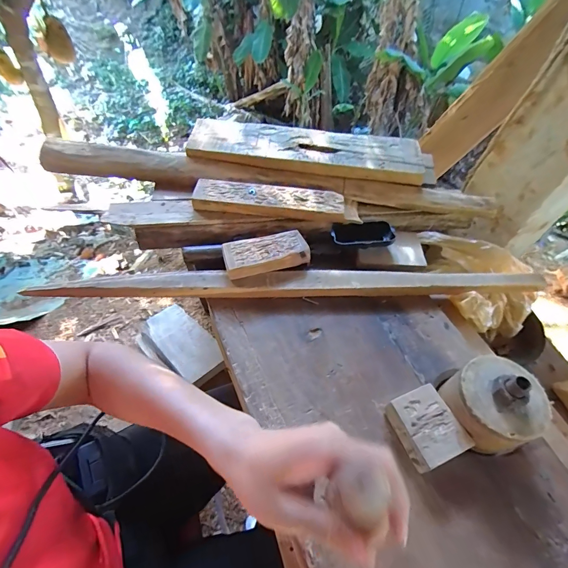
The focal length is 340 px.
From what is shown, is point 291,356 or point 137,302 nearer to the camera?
point 291,356

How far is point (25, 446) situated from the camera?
32.4 centimetres

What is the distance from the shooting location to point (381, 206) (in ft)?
2.086

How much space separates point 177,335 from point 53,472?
0.949 metres

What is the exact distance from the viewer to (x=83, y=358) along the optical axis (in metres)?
0.379

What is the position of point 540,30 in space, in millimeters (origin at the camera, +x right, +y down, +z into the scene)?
(450, -444, 589)

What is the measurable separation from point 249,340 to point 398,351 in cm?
22.7

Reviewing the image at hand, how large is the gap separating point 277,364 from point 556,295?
83.54 inches

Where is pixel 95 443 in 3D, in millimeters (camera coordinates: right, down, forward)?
(-284, 241, 505)

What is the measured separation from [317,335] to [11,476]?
1.238ft

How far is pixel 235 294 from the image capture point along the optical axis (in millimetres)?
543

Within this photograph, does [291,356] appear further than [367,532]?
Yes

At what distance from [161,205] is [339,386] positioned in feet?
1.440

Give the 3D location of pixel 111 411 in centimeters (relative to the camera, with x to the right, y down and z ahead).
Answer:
(-19.6, 14.5, 38.2)

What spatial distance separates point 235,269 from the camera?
53.3 centimetres

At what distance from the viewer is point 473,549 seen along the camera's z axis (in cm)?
35.8

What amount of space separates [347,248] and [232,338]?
10.16 inches

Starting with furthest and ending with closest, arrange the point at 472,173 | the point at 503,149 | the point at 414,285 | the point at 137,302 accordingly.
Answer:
the point at 137,302 → the point at 472,173 → the point at 503,149 → the point at 414,285

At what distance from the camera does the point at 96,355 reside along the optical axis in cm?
38.2

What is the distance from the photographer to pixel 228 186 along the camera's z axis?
617mm

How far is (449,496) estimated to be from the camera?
0.392 metres

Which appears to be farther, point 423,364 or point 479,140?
point 479,140

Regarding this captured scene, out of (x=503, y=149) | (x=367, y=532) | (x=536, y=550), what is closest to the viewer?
(x=367, y=532)
